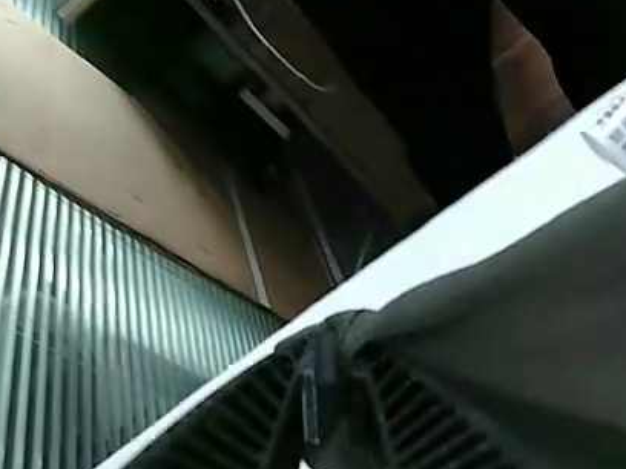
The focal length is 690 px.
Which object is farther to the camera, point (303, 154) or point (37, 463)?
point (303, 154)

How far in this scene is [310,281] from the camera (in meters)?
1.980

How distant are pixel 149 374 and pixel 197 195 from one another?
2.419 feet

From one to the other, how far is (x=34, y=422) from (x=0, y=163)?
0.525 meters

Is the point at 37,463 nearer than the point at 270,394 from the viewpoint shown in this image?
No

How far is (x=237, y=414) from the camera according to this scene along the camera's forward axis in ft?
0.342

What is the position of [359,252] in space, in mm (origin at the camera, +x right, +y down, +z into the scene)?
(134, 51, 1981)

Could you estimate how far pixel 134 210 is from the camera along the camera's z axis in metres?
1.528

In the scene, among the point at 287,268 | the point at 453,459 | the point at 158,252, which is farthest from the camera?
the point at 287,268

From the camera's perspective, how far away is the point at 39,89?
156.9cm

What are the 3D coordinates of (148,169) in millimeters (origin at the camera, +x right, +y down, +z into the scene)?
(-395, -156, 1724)

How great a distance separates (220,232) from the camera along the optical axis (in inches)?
69.69

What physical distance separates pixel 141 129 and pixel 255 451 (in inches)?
72.01

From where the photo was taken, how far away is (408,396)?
0.108 m

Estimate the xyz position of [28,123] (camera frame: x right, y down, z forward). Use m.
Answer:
(-0.556, -0.217, 1.433)

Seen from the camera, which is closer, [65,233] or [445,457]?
[445,457]

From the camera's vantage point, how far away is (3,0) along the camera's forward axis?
1.716 metres

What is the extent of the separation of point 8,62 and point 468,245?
1.312m

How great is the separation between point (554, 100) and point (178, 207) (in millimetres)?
899

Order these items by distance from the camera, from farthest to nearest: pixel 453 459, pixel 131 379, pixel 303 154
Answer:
pixel 303 154 → pixel 131 379 → pixel 453 459

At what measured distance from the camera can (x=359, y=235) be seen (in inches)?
79.54

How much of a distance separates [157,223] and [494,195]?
1.135 meters

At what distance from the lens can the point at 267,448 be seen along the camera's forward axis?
0.323 ft
